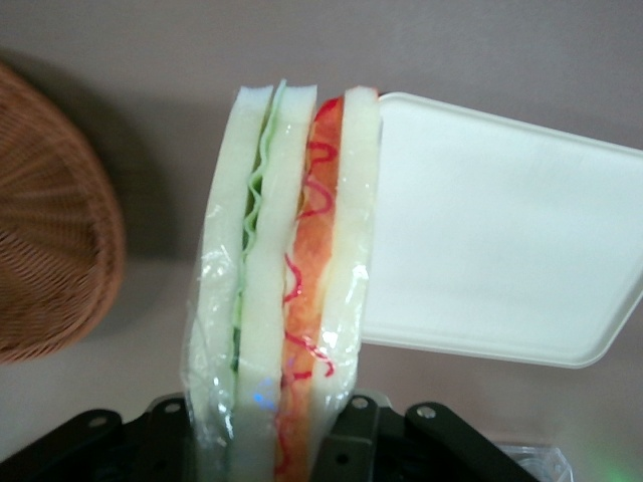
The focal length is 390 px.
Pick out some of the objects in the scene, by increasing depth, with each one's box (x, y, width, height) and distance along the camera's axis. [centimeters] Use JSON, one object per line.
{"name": "brown wicker basket", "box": [0, 64, 125, 299], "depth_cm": 36.5}
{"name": "white tray", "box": [363, 93, 280, 275], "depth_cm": 41.0}

